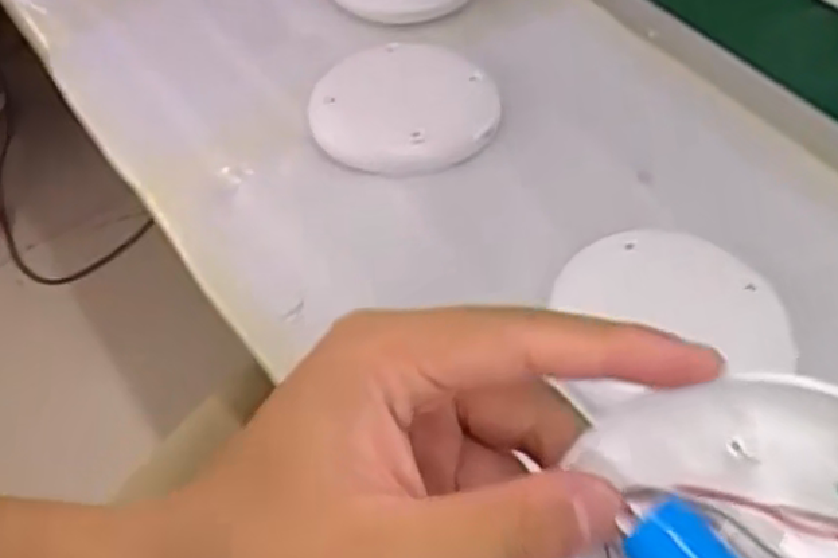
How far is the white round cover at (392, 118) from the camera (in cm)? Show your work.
Opposite edges: (306, 109), (501, 109)
Physical size ≈ 11.0 cm
Apparent size = 501 - 306 = 195 px
Focal length ≈ 910 px
Depth = focal length · physical size / apparent size = 910 · 11.0 / 195 = 51.3 cm
